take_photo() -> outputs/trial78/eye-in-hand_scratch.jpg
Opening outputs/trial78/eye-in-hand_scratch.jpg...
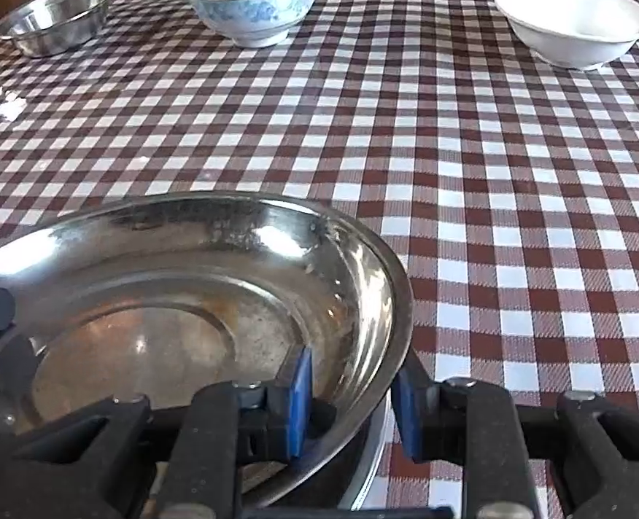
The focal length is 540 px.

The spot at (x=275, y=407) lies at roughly 0.10 meters from the camera.
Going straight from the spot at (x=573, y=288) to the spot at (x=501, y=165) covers 0.11 meters.
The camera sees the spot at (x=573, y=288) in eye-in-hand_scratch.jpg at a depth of 0.25 meters.
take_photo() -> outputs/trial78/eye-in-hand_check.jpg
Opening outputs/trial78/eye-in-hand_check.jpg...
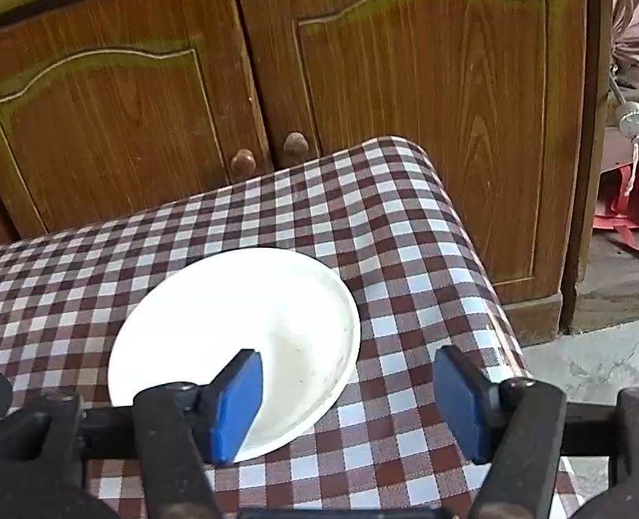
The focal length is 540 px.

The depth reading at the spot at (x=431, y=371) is 0.32 meters.
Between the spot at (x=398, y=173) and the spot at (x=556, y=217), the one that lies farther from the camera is the spot at (x=556, y=217).
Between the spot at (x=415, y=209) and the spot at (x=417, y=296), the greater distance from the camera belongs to the spot at (x=415, y=209).
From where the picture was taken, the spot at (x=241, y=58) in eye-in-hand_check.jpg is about 0.53 meters away.
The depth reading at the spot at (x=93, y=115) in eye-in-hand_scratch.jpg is 0.44 meters.
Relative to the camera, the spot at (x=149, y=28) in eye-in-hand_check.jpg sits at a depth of 0.51 meters.
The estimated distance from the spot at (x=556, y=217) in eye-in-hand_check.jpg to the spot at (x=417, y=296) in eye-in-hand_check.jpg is 0.40 meters.
